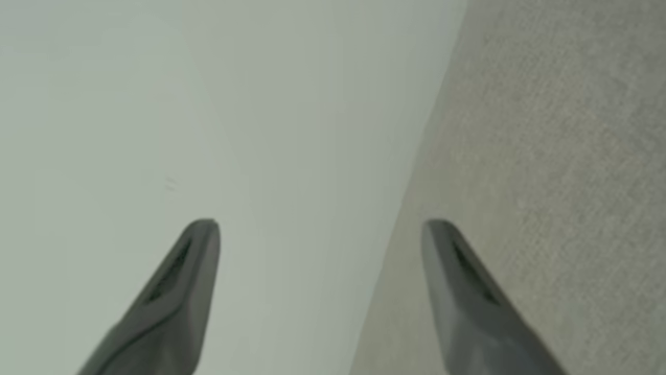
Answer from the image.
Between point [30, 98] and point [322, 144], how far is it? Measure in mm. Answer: Close to 355 millimetres.
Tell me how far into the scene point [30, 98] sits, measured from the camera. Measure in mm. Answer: I'd estimate 597 millimetres.
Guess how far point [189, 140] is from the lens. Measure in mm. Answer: About 634 millimetres from the camera.
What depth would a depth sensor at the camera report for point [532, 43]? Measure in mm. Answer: Its depth is about 269 millimetres.
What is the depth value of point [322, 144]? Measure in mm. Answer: Roughly 641 millimetres from the viewpoint.
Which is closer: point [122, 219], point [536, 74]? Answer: Point [536, 74] is in front.
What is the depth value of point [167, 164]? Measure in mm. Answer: 650 millimetres or so.
